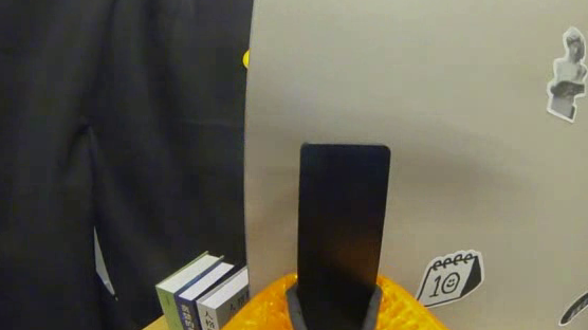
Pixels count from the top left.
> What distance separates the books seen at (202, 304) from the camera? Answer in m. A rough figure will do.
I'd estimate 0.26 m.
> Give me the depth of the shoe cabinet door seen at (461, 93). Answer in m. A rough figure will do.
Somewhere near 0.13 m.
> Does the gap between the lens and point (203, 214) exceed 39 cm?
yes
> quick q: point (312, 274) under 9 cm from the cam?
no
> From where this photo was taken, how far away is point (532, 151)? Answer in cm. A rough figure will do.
The camera is 14 cm from point (532, 151).
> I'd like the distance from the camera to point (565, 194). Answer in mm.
Its depth is about 148 mm.
